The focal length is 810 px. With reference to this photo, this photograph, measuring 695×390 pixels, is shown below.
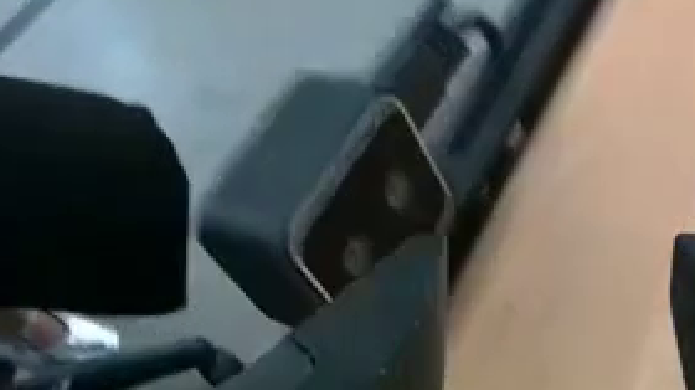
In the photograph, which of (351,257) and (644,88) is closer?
(351,257)

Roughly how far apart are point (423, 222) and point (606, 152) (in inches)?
2.28

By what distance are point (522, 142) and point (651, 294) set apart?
0.198ft

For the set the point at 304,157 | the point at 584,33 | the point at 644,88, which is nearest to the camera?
the point at 304,157

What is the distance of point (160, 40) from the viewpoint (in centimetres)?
171.3

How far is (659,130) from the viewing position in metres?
0.207

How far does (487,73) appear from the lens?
0.774 ft

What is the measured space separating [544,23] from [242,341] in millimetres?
1022

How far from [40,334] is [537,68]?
95.0 centimetres

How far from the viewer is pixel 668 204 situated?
0.193m

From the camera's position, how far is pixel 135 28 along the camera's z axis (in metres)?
1.772

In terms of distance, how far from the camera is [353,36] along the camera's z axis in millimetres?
1529

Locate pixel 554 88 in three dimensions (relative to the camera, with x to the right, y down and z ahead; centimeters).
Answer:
(6.2, -3.2, 23.4)

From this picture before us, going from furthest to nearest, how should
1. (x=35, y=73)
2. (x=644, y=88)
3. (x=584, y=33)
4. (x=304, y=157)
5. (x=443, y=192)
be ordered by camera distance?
(x=35, y=73), (x=584, y=33), (x=644, y=88), (x=443, y=192), (x=304, y=157)

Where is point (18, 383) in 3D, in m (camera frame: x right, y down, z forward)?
(-0.384, 0.223, 1.060)

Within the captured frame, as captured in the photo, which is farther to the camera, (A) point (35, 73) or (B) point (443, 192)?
(A) point (35, 73)

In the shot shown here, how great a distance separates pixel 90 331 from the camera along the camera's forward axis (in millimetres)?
1114

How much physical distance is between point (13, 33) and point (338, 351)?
1.995 metres

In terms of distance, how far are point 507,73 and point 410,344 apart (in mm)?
169

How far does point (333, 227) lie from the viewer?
166mm

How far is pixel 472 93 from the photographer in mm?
233

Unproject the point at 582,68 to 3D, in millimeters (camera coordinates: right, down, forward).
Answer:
(70, -38, 231)

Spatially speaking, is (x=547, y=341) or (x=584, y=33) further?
(x=584, y=33)
